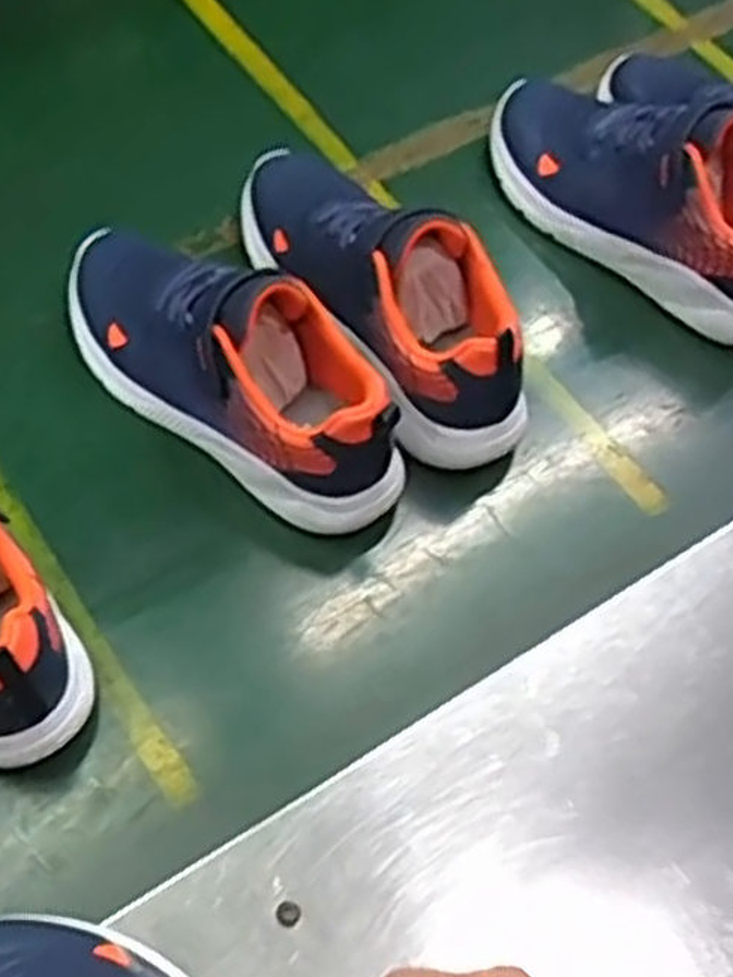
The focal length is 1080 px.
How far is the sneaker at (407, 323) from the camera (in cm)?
70.3
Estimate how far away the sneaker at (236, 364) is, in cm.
66.8
